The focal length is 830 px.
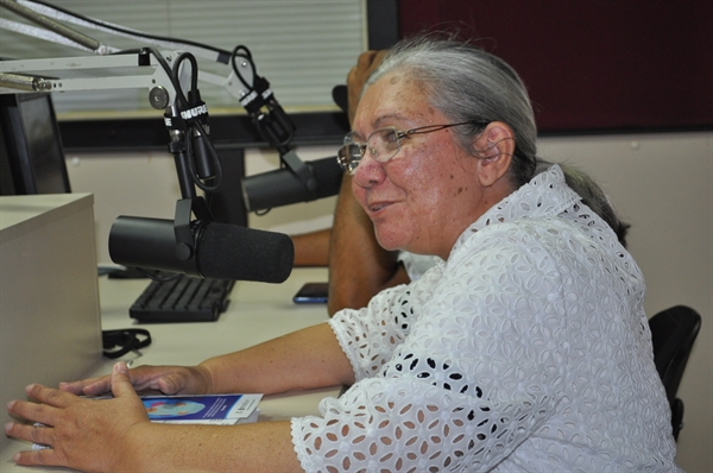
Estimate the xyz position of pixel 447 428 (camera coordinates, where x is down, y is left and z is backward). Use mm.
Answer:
(217, -103, -944)

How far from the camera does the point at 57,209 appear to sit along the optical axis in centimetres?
147

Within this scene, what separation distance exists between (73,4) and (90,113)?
385mm

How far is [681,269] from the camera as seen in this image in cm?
263

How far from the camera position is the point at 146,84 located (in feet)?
3.79

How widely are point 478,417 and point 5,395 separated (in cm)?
77

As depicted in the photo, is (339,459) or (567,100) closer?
(339,459)

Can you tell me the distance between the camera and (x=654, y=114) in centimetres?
264

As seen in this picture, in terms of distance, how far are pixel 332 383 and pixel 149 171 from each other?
1.49 m

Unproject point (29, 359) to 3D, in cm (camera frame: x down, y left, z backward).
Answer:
(20, 54, -137)

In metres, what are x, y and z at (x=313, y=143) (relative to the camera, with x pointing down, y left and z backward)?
(-0.30, 0.14, -2.71)

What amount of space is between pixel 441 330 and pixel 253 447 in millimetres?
275

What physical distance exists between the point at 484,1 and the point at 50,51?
1.46 meters

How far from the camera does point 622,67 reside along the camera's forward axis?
2.63m

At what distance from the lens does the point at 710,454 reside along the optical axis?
2.51 metres

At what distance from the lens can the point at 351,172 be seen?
145 centimetres

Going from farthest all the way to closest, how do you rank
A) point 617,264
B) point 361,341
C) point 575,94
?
point 575,94 > point 361,341 > point 617,264

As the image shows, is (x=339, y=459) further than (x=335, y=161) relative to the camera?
No

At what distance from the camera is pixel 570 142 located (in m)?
2.67

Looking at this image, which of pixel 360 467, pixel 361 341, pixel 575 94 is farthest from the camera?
pixel 575 94

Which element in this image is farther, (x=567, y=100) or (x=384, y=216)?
(x=567, y=100)

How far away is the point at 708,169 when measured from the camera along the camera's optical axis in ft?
8.51

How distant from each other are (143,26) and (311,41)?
0.57 meters
